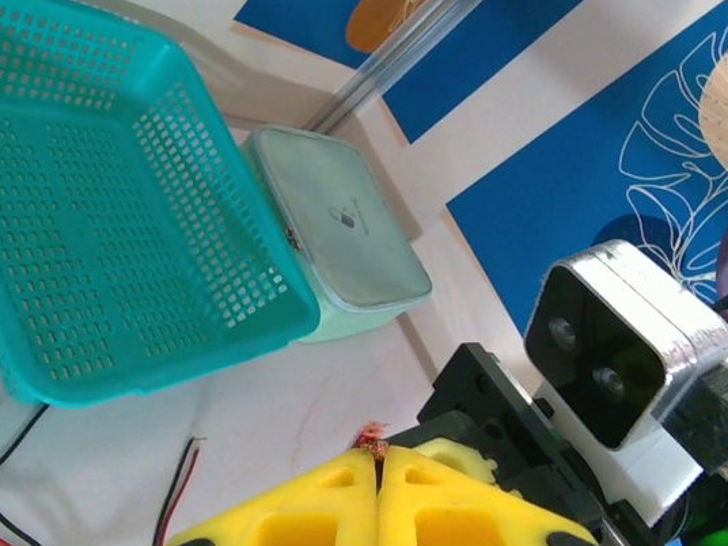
the spot at (68, 120) or the spot at (440, 524) nearer to camera spot at (440, 524)
The spot at (105, 488) nearer to the lens than the spot at (366, 382)? Yes
depth check: the spot at (29, 304) vs the spot at (279, 152), which is farther spot at (279, 152)
Need depth of the spot at (493, 348) from the camera. I need it in centimetres. Digits only. 78.2
how far is it the spot at (68, 120) to the spot at (105, 488)
I need it in centimetres. Digits only. 35.9
I'm wondering how far the spot at (29, 304) is from the spot at (493, 348). I need it in centimetres. Digits only. 58.9
